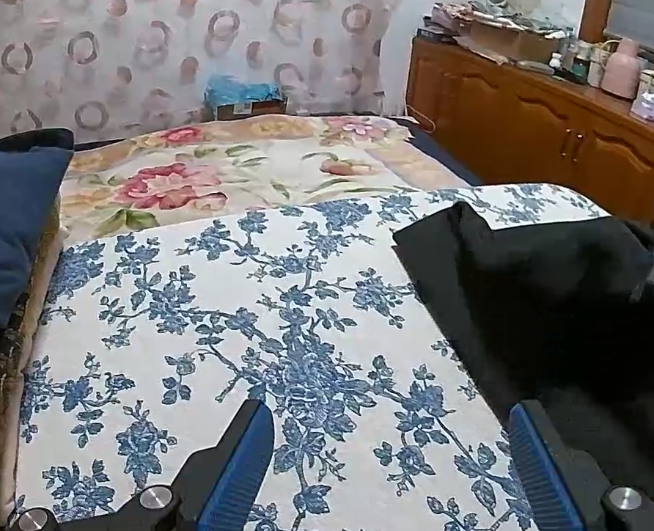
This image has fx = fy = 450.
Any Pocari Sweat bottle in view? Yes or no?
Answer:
No.
Where in the image do you see a wooden cabinet, and how far from the camera (in centimeters)? (Use "not visible" if it's out of view.)
Answer:
<549, 128>, 129.6cm
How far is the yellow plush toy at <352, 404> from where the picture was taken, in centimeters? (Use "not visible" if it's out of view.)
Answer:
not visible
Which lies at a shorter distance from the camera: pixel <417, 115> or the blue-flowered bed cover at <285, 334>? (Use "not visible" if it's out of view.)
Answer:
blue-flowered bed cover at <285, 334>
Where in the image do you see the pink-flowered blanket, and how far from the camera (in centimeters)? (Use "not visible" if it's out of view.)
Answer:
<226, 172>, 101.3cm
